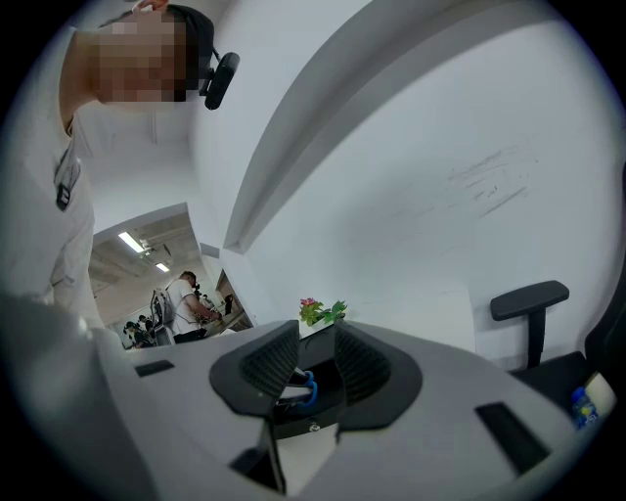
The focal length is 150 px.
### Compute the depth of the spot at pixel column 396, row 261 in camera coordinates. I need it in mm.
It's roughly 432 millimeters from the lens.

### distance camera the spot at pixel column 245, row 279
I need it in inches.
About 49.0 inches.

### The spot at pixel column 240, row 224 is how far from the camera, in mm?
Looks like 980 millimeters.

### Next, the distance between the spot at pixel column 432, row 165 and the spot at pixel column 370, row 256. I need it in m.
About 0.329 meters apart.

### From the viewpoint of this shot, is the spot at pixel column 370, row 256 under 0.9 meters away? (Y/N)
Y

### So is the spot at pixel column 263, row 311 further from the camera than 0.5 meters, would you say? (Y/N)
Y

